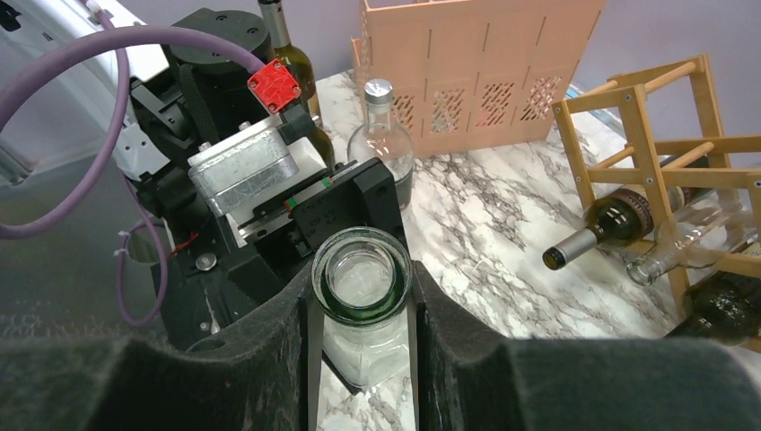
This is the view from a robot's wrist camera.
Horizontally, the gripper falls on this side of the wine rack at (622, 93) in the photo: left
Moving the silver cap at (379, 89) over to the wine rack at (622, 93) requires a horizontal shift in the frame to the right.
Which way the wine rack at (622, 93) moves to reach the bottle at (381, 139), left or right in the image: left.
